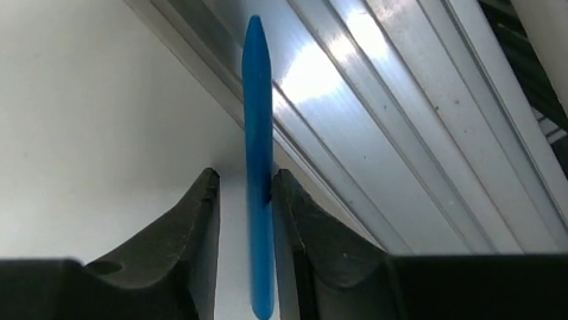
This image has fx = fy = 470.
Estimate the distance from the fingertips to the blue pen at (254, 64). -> 3.8 centimeters in a straight line.
